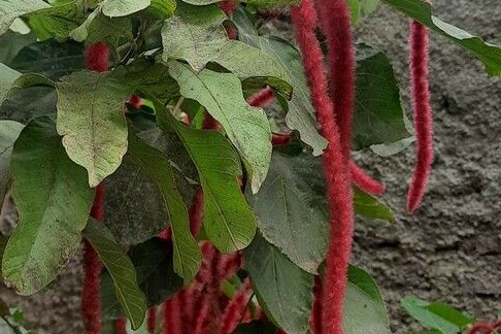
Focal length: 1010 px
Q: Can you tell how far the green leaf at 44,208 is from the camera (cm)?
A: 65.4
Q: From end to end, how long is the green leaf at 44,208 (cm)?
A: 11.1
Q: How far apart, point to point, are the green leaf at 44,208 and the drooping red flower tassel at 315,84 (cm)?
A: 21.7
